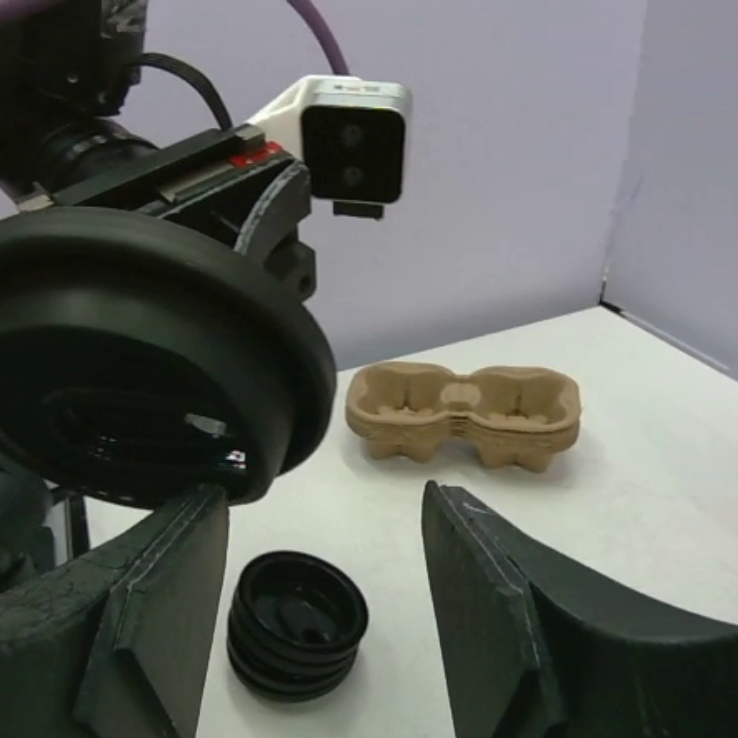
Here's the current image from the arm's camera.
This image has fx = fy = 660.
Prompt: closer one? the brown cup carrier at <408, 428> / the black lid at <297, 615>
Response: The black lid is in front.

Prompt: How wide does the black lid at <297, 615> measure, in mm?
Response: Something like 83 mm.

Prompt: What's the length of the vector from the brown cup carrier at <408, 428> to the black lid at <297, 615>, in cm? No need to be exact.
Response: Best guess: 22 cm.

